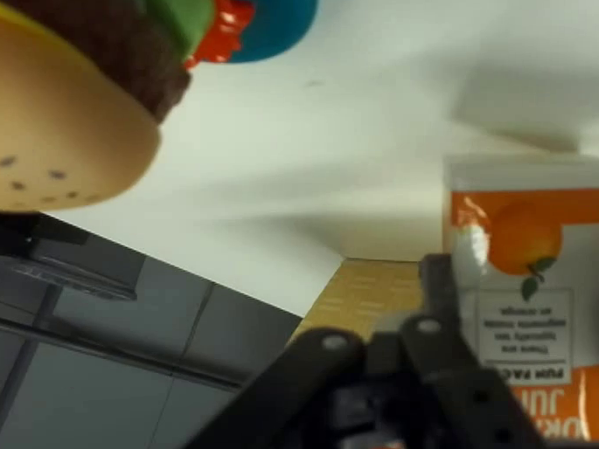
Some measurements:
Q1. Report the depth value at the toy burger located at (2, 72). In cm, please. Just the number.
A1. 9.9

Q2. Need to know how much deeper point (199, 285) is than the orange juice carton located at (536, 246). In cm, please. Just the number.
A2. 264.7

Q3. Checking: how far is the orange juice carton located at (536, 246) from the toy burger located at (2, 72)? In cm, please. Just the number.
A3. 11.0

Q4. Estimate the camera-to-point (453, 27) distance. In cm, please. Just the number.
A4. 13.6

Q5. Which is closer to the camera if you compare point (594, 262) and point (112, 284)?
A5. point (594, 262)

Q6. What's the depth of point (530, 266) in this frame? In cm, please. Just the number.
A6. 14.4

